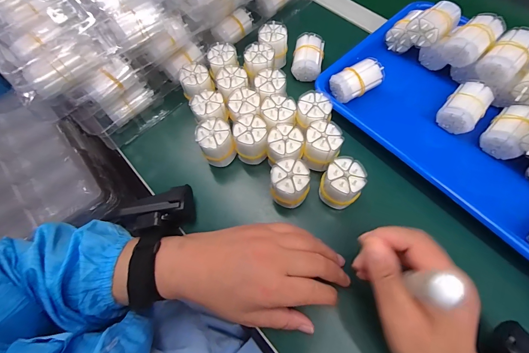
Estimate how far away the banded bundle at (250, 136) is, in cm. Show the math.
Edge pixels: (249, 114), (249, 164)
Real span ≈ 6.0 cm
Span in pixels = 164 − 114 = 50 px
Focal length ≈ 280 px
Distance = focal length × real span ÷ span in pixels = 280 × 6.0 ÷ 50 = 33.6 cm
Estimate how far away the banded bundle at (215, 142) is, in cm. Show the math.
Edge pixels: (209, 118), (222, 167)
Real span ≈ 6.0 cm
Span in pixels = √((222 − 209)² + (167 − 118)²) = 51 px
Distance = focal length × real span ÷ span in pixels = 280 × 6.0 ÷ 51 = 32.9 cm
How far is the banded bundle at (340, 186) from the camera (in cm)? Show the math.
Edge pixels: (356, 160), (330, 207)
Real span ≈ 5.8 cm
Span in pixels = √((356 − 330)² + (207 − 160)²) = 54 px
Distance = focal length × real span ÷ span in pixels = 280 × 5.8 ÷ 54 = 30.1 cm
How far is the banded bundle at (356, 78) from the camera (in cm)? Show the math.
Edge pixels: (331, 95), (381, 65)
Real span ≈ 7.6 cm
Span in pixels = √((381 − 331)² + (95 − 65)²) = 58 px
Distance = focal length × real span ÷ span in pixels = 280 × 7.6 ÷ 58 = 36.7 cm
